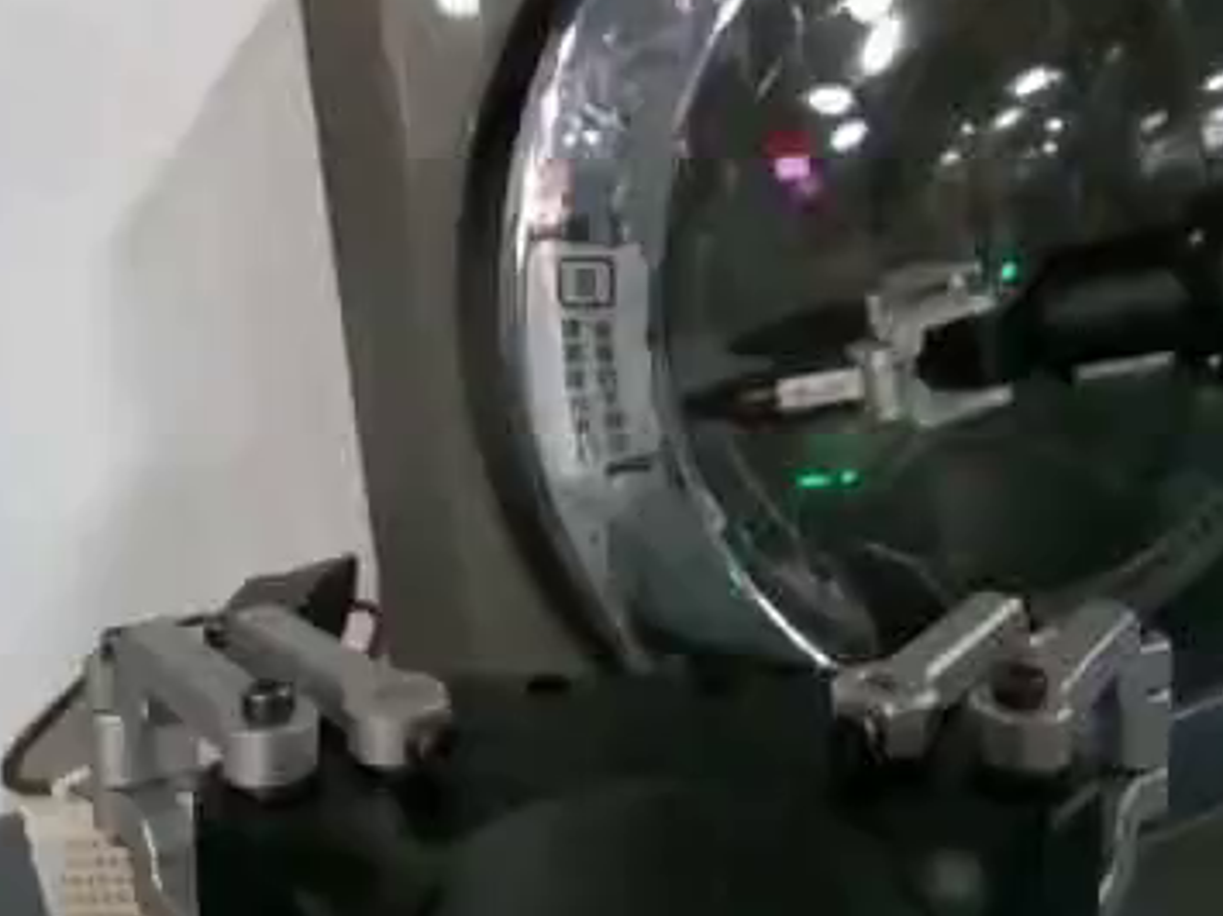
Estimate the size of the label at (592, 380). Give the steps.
True size ~ 10.5 cm
Edge pixels: (581, 246), (600, 476)
Size in the image = sqrt((600 - 581)**2 + (476 - 246)**2) = 231 px
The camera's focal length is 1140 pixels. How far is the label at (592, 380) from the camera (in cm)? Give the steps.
Depth = focal length * true size / size in the image = 1140 * 10.5 / 231 = 51.8 cm
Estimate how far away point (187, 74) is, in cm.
127.3
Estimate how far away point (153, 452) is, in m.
1.280
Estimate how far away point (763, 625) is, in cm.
51.9
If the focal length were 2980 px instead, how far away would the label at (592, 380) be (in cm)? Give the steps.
Depth = focal length * true size / size in the image = 2980 * 10.5 / 231 = 135.5 cm
